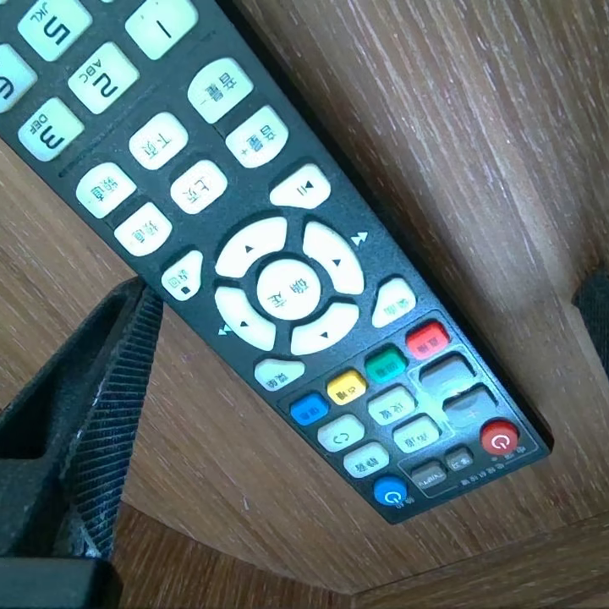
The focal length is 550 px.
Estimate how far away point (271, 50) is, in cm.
10.5
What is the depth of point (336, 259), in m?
0.108
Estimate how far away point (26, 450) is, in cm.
7.5
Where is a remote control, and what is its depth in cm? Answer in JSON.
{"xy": [134, 94], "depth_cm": 8.8}
